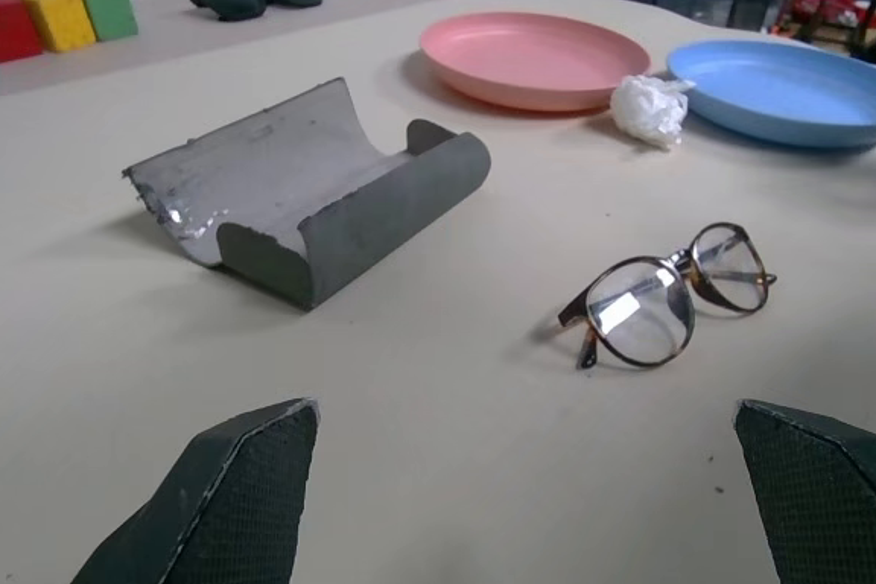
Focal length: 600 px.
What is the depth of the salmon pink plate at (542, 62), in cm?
49.4
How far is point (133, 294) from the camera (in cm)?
27.1
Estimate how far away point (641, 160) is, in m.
0.40
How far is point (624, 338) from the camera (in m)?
0.26
